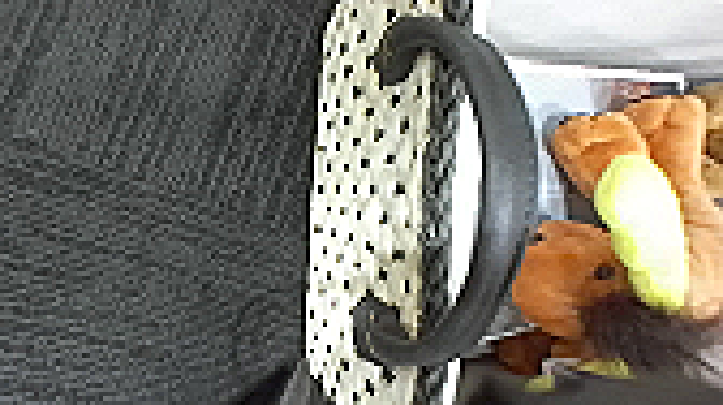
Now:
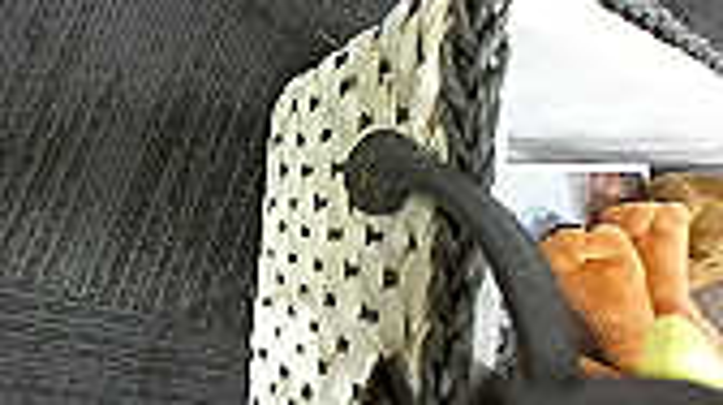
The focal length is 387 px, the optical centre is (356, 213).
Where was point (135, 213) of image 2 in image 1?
[222, 125]
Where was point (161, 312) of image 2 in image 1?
[242, 211]
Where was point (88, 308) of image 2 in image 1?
[186, 201]
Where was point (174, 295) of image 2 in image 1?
[252, 197]
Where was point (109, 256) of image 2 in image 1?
[202, 159]
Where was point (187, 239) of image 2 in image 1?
[263, 151]
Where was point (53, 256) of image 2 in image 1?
[161, 155]
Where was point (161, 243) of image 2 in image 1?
[242, 152]
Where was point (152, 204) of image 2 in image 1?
[235, 119]
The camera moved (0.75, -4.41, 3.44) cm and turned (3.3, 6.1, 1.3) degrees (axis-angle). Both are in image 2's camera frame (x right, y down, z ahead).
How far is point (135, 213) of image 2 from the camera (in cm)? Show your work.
Same point in image 1: (222, 125)
Lens distortion: small
With the camera's turn undone = (222, 125) rotated by (-3.3, -6.1, -1.3) degrees = (174, 148)
Disparity in y = 148 - 213 = -65 px
Pixels from centre = 148 - 213 = -65 px
Depth = (focal length · move down - pixels from centre · move ahead) / disparity = (387 · (-4.41) - (-65) · 3.44) / (-65) = (-1706.67 - (-223.6)) / (-65) = -1483.07 / (-65) = 22.8 cm
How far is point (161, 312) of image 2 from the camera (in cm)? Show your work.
Same point in image 1: (242, 211)
Lens distortion: small
With the camera's turn undone = (242, 211) rotated by (-3.3, -6.1, -1.3) degrees = (196, 237)
Disparity in y = 237 - 312 = -75 px
Pixels from centre = 237 - 213 = 24 px
Depth = (focal length · move down - pixels from centre · move ahead) / disparity = (387 · (-4.41) - 24 · 3.44) / (-75) = (-1706.67 - 82.56) / (-75) = -1789.23 / (-75) = 23.9 cm
